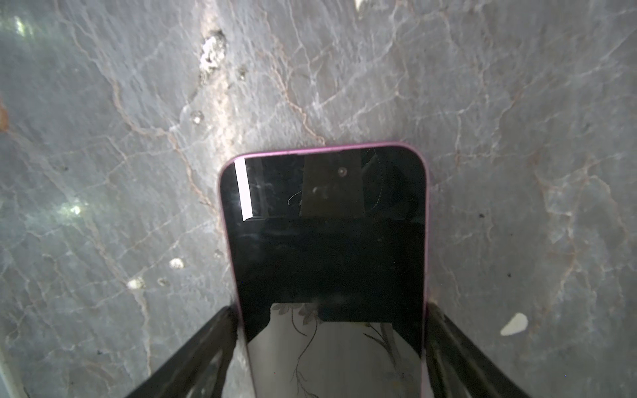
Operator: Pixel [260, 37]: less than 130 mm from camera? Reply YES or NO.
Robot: YES
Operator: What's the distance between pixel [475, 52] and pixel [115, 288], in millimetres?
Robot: approx 163 mm
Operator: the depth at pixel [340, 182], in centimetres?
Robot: 7.6 cm, roughly.
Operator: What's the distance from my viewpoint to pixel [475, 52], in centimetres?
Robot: Depth: 7.7 cm.
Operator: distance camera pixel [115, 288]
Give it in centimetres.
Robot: Around 9.4 cm.
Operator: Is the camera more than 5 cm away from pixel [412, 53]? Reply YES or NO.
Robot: YES
